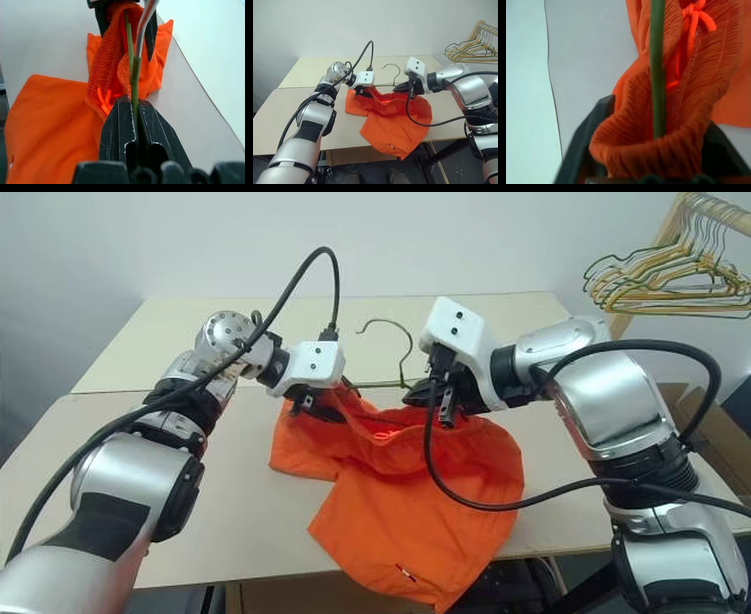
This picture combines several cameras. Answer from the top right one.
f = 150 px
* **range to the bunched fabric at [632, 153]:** 0.061 meters.
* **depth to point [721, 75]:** 0.068 meters.
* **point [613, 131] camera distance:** 0.064 meters.
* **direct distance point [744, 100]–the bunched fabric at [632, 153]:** 0.168 meters.
